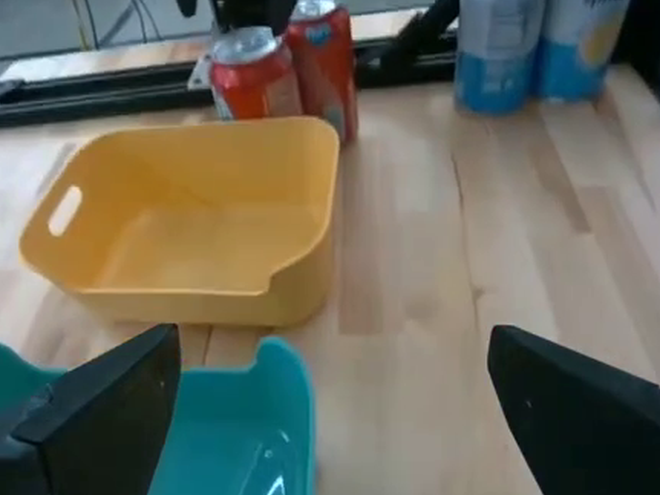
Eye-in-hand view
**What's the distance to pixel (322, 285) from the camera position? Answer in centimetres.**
32.2 cm

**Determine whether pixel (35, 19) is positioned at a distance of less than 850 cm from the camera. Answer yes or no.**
yes

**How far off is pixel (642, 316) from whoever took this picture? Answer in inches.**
12.4 in

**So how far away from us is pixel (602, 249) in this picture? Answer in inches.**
14.0 in

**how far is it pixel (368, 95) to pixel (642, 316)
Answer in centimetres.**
32.7 cm

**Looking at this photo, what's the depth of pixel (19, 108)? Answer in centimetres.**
56.8 cm

